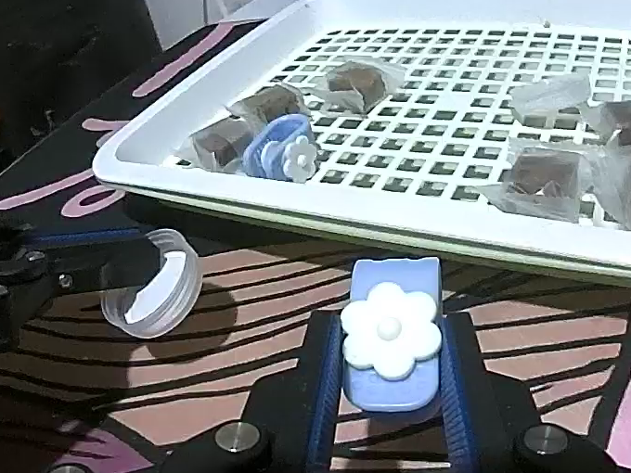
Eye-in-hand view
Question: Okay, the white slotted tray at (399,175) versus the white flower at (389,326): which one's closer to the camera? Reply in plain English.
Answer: The nearer one is the white flower.

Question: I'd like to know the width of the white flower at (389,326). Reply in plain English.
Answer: That'd be about 0.8 in.

